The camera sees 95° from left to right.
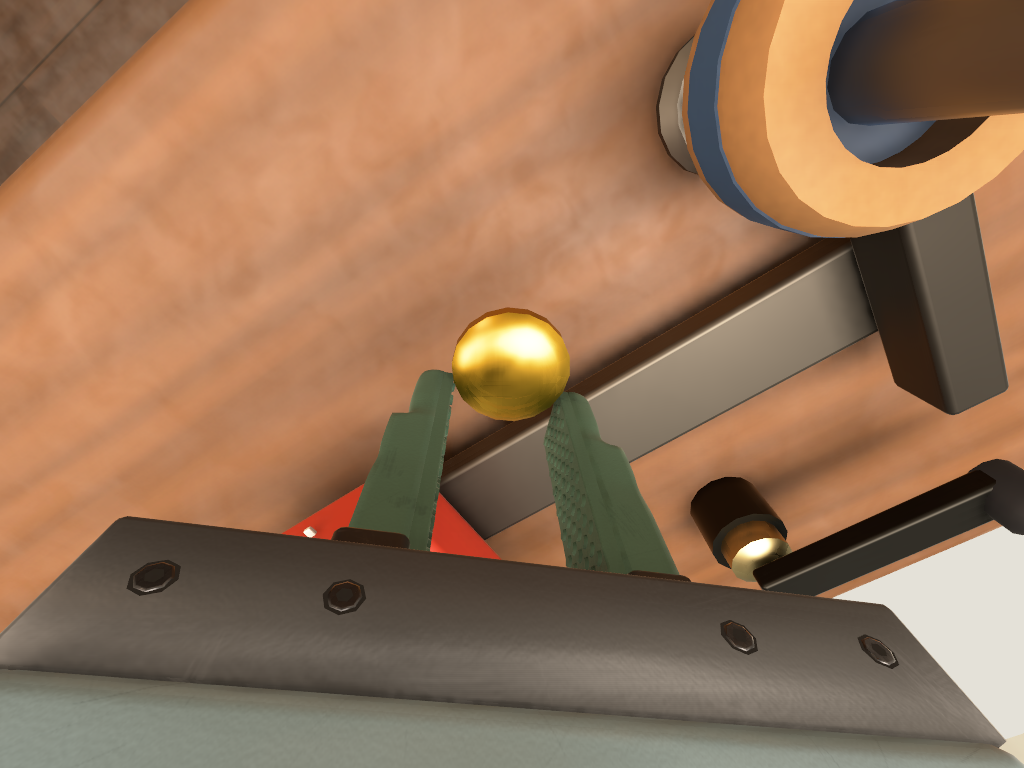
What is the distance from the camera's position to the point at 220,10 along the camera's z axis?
8.46 inches

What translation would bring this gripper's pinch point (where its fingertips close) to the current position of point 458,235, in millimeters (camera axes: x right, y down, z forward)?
(-26, -91, 110)

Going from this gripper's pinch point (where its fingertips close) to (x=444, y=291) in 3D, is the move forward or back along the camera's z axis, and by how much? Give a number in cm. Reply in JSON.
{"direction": "forward", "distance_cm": 12.4}

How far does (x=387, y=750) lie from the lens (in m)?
0.041

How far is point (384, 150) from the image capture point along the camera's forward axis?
24.3cm

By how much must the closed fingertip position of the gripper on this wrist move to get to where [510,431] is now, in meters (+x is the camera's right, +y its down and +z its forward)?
(0.003, 0.022, 0.141)

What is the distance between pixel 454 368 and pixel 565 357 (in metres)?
0.033

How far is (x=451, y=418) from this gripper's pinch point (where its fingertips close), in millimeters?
167

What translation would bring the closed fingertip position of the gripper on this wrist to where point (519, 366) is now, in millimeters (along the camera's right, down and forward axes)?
(6, -13, -15)

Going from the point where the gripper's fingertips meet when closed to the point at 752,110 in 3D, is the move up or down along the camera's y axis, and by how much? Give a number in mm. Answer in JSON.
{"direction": "up", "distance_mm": 87}

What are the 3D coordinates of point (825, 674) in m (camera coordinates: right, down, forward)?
(0.039, 0.037, 0.059)

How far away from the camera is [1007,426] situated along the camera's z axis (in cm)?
33.7

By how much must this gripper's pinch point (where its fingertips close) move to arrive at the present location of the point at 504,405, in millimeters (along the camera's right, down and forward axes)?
(1, -1, -9)

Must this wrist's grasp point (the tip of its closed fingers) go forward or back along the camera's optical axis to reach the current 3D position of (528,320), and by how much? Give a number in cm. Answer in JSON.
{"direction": "back", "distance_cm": 1.9}

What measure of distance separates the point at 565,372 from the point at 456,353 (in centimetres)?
3.3

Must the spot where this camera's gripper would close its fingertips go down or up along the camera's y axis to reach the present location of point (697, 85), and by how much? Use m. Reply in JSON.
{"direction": "up", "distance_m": 0.108}

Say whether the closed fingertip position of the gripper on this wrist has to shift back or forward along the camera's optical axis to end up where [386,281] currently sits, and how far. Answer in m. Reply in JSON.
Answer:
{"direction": "forward", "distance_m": 0.120}

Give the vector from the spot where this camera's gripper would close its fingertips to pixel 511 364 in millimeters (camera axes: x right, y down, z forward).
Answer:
(4, -14, -15)

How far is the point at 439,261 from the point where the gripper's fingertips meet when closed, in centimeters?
14.5

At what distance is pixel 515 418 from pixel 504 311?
34 millimetres
